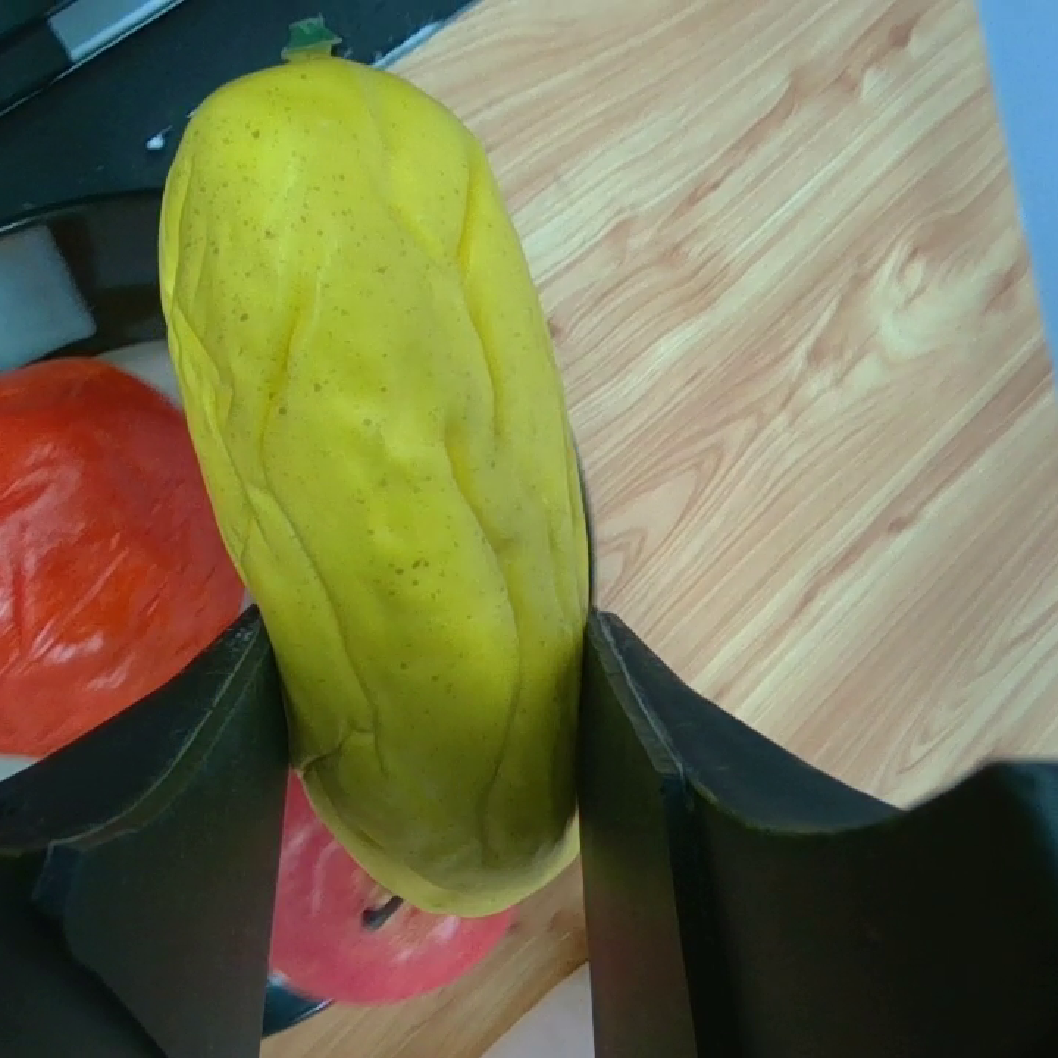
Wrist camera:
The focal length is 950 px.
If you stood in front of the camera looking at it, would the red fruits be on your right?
yes

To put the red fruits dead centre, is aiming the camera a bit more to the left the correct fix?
yes

